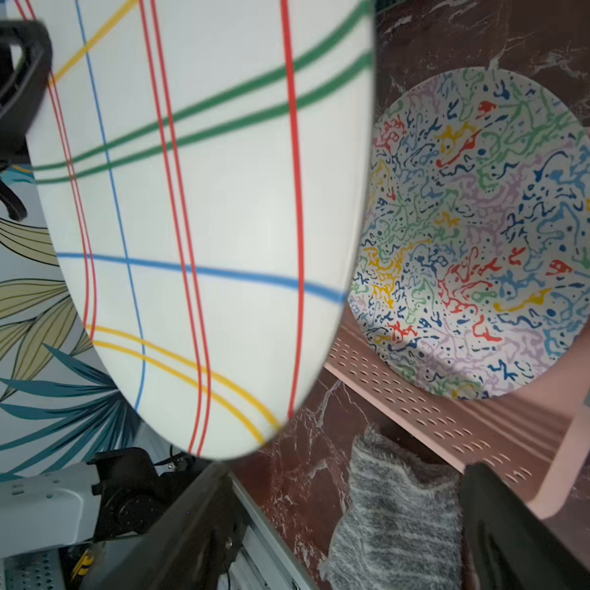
(1) Is moving up or moving down in the wrist cam view what aims the gripper at the grey cloth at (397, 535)?
(A) up (B) down
Solution: B
(2) How much does the wrist need to advance for the fingertips to be even with the speckled plate at (479, 273)?
(A) 370 mm (B) 183 mm
Solution: B
(3) Say whether the arm needs to shift left or right to align with the grey cloth.
(A) left (B) right
Solution: B
